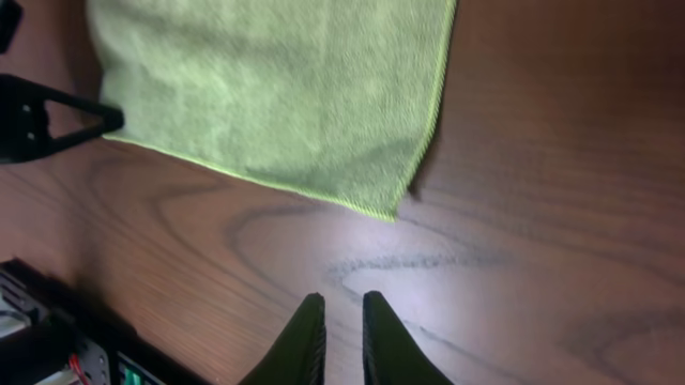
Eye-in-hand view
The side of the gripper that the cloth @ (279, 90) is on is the left.
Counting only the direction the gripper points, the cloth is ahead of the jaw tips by 15.7cm.
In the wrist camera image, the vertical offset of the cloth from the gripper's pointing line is 3.7cm up.
